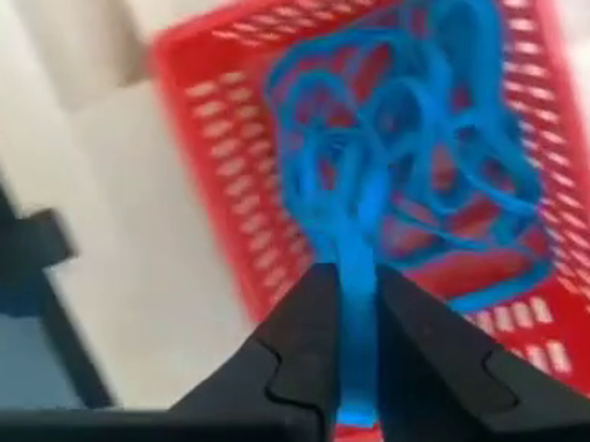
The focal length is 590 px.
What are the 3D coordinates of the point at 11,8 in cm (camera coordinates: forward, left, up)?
(23.7, 11.5, 8.7)

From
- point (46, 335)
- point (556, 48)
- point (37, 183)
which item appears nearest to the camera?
point (556, 48)

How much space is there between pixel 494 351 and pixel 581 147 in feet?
0.358

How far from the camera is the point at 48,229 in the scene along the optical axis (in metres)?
0.265

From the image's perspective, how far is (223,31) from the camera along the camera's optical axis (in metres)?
0.178

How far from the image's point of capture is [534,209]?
0.199 metres

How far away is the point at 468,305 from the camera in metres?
0.225

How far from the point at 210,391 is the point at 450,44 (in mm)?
157

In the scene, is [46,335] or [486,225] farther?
[46,335]

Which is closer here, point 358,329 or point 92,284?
point 358,329

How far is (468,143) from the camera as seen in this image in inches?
7.81

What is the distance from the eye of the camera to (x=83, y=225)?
266 millimetres

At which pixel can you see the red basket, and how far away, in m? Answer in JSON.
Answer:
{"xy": [400, 147], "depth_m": 0.202}

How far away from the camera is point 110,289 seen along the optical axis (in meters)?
0.276

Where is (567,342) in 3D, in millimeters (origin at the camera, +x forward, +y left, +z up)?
(202, -93, -41)

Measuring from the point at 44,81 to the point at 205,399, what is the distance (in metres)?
0.220

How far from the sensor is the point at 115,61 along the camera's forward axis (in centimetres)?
23.6

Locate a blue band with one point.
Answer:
[353, 247]

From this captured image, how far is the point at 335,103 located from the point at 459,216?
0.201ft
